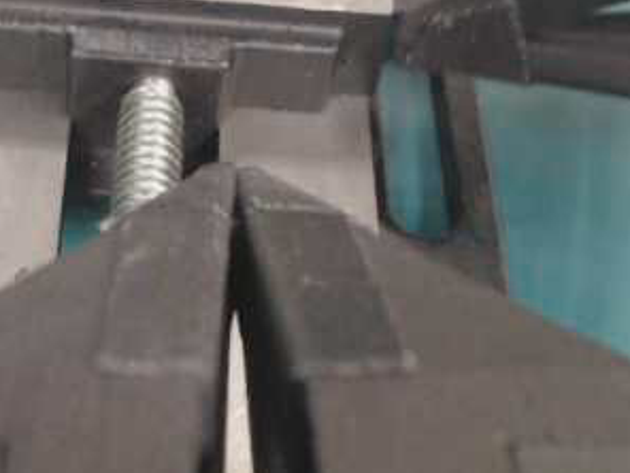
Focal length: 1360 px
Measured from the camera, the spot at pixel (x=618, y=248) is 13.1 inches away.
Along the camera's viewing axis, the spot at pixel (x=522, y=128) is 13.8 inches out.
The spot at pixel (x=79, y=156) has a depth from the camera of 11.6 inches.
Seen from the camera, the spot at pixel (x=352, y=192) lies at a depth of 11.5 inches.
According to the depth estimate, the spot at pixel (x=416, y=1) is 12.0 inches from the camera.
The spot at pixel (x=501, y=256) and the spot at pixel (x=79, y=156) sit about 3.9 inches from each other.
